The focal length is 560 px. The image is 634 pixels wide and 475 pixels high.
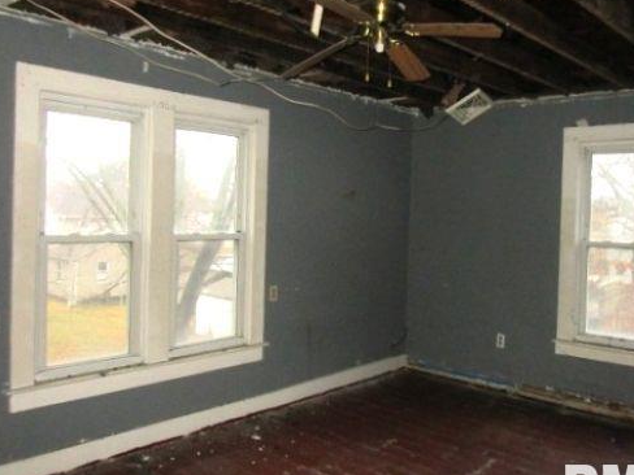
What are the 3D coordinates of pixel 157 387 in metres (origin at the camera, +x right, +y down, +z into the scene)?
(-0.96, 0.91, 3.47)

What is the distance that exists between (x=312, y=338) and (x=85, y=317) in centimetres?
174

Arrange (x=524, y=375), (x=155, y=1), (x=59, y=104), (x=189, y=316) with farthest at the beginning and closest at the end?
(x=524, y=375)
(x=189, y=316)
(x=59, y=104)
(x=155, y=1)

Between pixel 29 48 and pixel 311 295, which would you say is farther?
pixel 311 295

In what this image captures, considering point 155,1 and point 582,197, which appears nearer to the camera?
point 155,1

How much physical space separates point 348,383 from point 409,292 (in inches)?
42.2

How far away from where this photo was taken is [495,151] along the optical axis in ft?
15.1

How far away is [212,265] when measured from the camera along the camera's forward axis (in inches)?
150

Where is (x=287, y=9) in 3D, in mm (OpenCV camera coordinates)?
(-134, -1053, 2548)

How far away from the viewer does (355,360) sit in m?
4.76

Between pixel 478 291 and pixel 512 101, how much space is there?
162 centimetres

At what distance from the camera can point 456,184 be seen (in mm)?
4861

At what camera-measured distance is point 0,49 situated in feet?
9.09

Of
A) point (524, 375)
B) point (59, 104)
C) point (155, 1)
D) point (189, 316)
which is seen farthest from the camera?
point (524, 375)

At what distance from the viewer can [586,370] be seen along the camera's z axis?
4.17m

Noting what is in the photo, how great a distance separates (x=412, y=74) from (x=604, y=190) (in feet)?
7.27

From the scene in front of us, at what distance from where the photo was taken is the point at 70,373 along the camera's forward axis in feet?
10.3

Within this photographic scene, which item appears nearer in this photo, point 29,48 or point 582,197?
point 29,48

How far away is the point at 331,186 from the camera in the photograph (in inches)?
174

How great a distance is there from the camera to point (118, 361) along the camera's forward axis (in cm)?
332

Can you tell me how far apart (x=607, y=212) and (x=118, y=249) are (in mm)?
3447

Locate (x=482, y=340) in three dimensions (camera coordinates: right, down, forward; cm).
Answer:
(142, 88, 473)

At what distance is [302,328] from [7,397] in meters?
2.01
